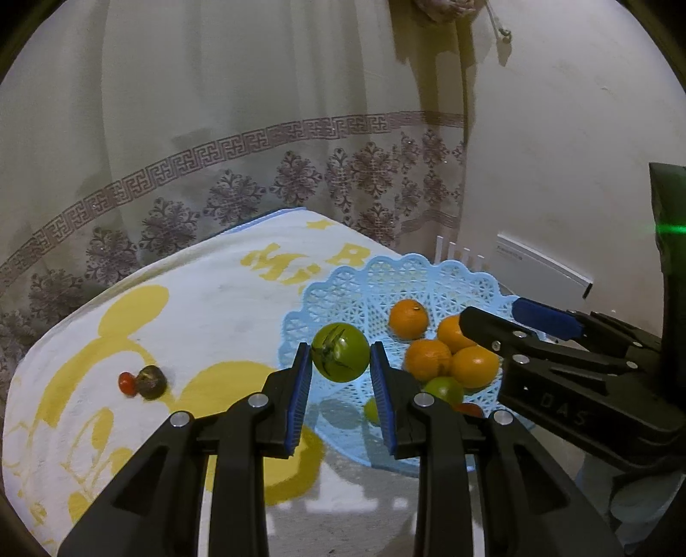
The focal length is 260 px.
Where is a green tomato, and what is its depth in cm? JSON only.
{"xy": [340, 351], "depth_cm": 11.4}
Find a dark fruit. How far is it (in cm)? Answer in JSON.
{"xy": [152, 381], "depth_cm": 20.9}
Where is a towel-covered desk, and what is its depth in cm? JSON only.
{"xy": [193, 300], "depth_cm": 33.0}
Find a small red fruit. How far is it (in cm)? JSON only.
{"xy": [127, 383], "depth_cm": 20.4}
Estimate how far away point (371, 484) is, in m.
0.150
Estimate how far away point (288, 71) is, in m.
0.434
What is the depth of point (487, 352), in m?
0.188
